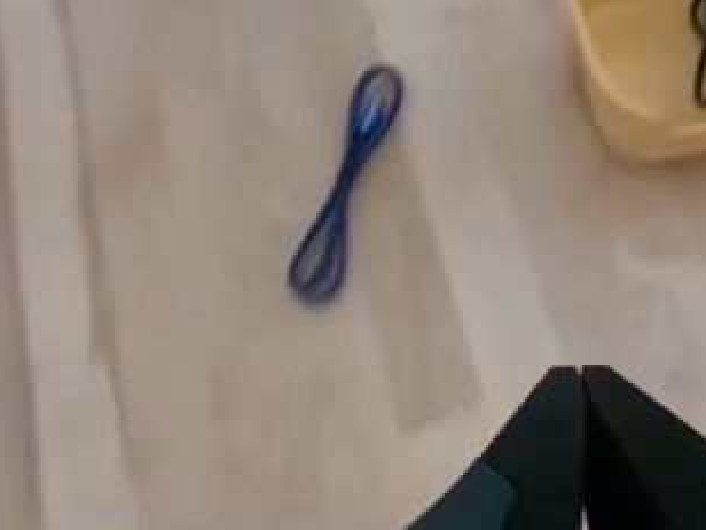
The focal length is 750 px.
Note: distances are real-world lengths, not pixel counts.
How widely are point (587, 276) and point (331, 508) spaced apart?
0.595ft

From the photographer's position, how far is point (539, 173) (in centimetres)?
42.3

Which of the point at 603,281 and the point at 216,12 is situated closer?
the point at 603,281

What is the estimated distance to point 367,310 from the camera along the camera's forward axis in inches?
16.38

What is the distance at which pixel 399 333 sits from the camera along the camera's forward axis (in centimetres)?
40.7

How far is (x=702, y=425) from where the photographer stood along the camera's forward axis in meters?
0.352

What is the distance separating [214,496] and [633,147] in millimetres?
286

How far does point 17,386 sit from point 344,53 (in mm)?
267

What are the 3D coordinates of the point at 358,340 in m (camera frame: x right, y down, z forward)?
(0.005, 0.041, 0.411)

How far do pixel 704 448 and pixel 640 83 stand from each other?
0.402 metres

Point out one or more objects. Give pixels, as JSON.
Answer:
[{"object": "orange-yellow tray", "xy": [638, 106]}, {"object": "blue-purple USB-C cable", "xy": [344, 184]}]

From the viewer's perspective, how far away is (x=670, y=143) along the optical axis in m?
0.368

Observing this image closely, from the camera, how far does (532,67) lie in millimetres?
449

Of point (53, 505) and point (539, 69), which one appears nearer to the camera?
point (53, 505)

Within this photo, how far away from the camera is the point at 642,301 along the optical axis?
38.2 centimetres

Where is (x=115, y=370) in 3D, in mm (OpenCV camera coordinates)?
(-125, 57, 436)

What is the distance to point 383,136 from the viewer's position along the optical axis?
0.452 m

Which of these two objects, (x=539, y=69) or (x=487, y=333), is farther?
(x=539, y=69)
